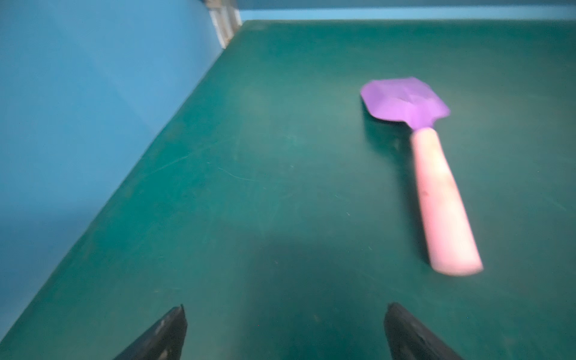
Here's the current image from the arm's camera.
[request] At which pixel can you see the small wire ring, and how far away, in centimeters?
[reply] Small wire ring not found
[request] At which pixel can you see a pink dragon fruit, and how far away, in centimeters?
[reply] Pink dragon fruit not visible
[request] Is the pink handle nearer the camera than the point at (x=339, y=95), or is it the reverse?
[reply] pink handle
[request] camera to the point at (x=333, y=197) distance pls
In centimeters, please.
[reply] 17.4
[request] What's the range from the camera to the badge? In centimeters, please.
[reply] Not in this picture
